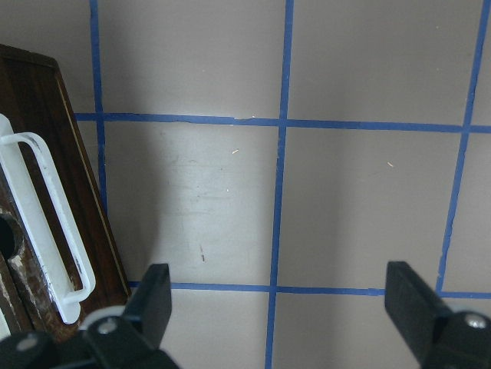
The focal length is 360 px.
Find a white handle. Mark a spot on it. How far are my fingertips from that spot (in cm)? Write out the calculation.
Where the fingertips would meet: pixel (277, 270), depth: about 15.9 cm
White handle: pixel (67, 299), depth: about 33.4 cm
Forward = object depth - fingertip depth = 33.4 - 15.9 = 17.5 cm
Right of the fingertips: about -18.4 cm
Down from the fingertips: about 7.0 cm
Total distance = sqrt(forward^2 + right^2 + down^2) = sqrt(17.5^2 + (-18.4)^2 + 7.0^2) = 26.3 cm
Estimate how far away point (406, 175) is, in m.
0.476
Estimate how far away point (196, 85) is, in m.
0.452
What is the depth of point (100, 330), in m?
0.095
